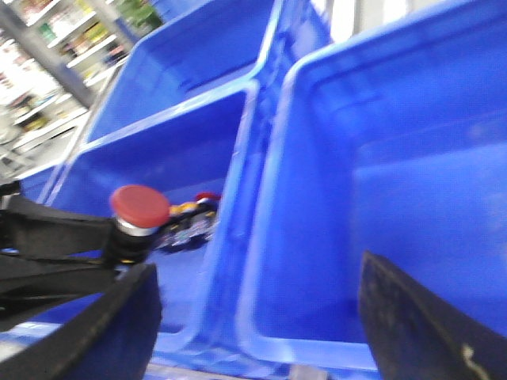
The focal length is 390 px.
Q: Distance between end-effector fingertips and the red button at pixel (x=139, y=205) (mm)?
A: 149 millimetres
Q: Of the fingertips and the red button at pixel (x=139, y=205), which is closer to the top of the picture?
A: the red button at pixel (x=139, y=205)
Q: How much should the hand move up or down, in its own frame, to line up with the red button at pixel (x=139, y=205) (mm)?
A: 30 millimetres down
